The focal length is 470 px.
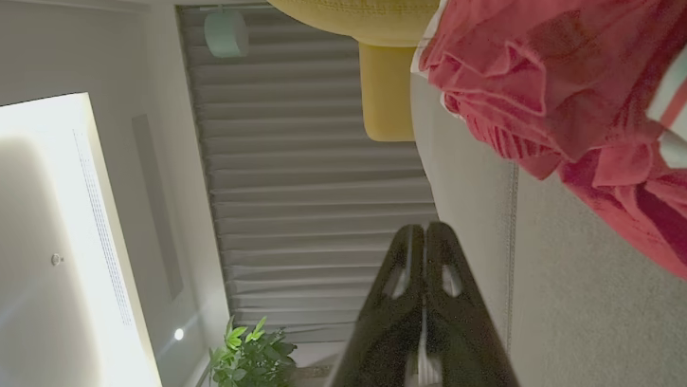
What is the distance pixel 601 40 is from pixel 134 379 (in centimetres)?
395.6

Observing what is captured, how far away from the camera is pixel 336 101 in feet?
12.808

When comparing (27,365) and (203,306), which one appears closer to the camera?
(27,365)

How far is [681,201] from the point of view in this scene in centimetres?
13.9

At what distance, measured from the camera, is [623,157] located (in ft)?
0.581

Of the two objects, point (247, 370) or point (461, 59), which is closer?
point (461, 59)

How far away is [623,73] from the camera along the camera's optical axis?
11.2 centimetres

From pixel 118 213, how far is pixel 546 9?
3761 millimetres

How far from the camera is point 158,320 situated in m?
3.978

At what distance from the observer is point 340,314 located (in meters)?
4.464

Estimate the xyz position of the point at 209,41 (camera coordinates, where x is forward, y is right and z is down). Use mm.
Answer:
(3287, -869, -1009)

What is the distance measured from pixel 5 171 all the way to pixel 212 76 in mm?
1745

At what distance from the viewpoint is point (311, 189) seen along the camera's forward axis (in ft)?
13.581

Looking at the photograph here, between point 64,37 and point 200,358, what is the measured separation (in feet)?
9.496

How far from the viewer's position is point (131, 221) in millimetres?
3691

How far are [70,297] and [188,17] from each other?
2184mm

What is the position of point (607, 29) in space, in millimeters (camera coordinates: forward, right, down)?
(105, 64, -40)

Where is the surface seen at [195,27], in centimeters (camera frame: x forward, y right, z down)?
(385.4, -112.5, -128.1)

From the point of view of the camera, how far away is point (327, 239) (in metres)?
4.266

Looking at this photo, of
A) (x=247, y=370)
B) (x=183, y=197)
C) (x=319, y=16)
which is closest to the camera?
(x=319, y=16)

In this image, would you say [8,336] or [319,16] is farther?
[8,336]

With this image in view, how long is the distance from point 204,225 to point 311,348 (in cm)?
148.4

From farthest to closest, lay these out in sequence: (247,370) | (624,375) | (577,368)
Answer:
(247,370), (577,368), (624,375)
